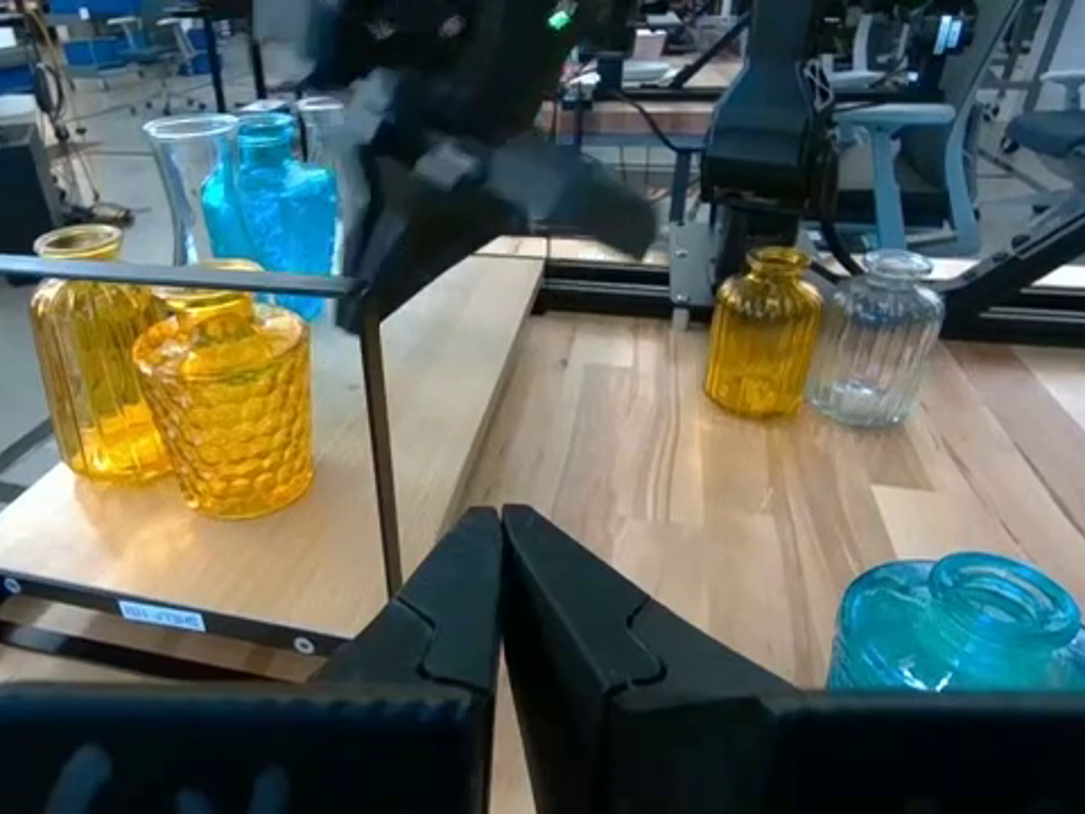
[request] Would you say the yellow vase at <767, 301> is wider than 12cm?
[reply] nope
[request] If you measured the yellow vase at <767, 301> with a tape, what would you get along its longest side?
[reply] ~10.1cm
